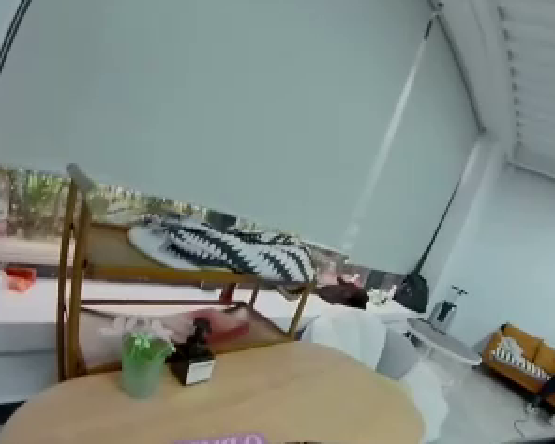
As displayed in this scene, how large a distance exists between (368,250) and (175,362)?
5.714ft

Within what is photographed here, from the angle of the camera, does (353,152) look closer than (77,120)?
No

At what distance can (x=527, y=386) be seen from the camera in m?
2.077

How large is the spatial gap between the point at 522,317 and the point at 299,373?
150.97 inches

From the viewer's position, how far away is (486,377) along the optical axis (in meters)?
2.462

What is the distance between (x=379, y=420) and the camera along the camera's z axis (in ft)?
1.823

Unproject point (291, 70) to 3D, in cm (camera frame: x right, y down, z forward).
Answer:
(5.1, -63.4, 117.4)

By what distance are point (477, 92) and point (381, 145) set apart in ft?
5.285

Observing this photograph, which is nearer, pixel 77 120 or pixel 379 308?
pixel 77 120

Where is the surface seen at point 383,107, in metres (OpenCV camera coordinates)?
(0.605, -0.698, 1.638)

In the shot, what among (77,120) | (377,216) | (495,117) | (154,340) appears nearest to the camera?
(154,340)

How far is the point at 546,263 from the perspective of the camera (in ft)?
9.083

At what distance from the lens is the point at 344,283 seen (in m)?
1.871

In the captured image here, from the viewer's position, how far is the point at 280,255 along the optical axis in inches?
27.49

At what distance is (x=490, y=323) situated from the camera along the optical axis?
303.9 centimetres

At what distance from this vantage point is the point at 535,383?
202.9 centimetres

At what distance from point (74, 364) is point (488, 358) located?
3.712 meters

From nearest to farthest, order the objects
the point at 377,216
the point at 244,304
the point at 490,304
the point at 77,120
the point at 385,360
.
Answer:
the point at 77,120 < the point at 244,304 < the point at 385,360 < the point at 377,216 < the point at 490,304

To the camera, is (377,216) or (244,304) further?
(377,216)

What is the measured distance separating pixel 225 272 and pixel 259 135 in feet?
2.372

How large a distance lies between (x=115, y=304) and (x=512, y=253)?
4305 mm

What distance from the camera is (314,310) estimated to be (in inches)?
58.51

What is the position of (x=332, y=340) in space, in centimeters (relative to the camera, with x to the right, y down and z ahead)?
(27.2, 57.2, 127.8)
